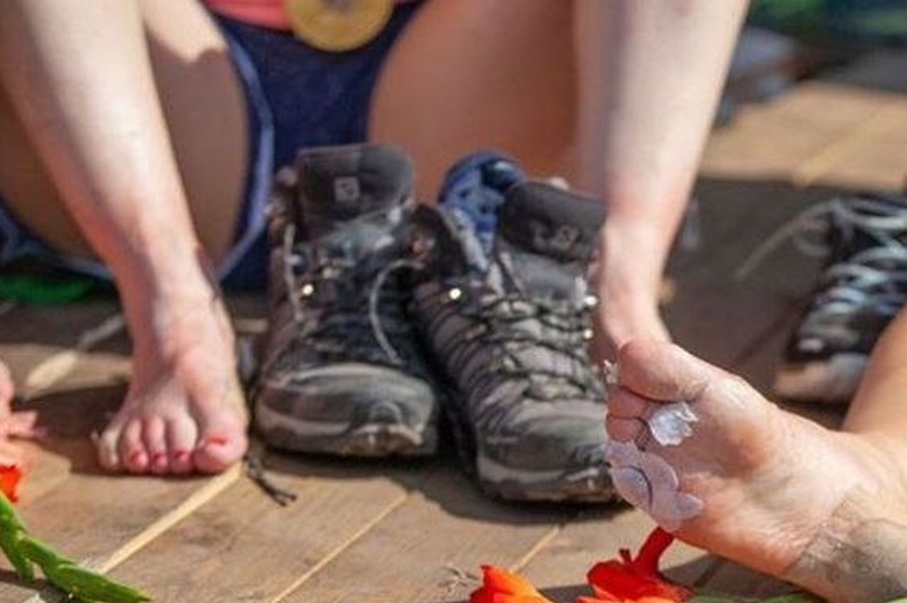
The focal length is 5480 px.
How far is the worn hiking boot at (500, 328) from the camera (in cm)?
351.3
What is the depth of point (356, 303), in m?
3.55
